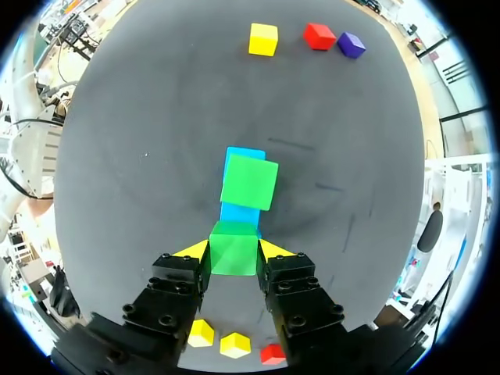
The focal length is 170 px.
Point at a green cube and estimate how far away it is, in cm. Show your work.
Location: (251, 177)
Edges: (225, 177), (273, 187)
Span in pixels = √((273 − 225)² + (187 − 177)²) = 49 px
Actual span ≈ 2.9 cm
Depth = focal length × actual span / span in pixels = 170 × 2.9 / 49 = 10.1 cm
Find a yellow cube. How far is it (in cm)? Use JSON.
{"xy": [262, 44], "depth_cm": 13.3}
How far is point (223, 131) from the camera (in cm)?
15.3
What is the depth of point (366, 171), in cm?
15.5
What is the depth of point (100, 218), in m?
0.153
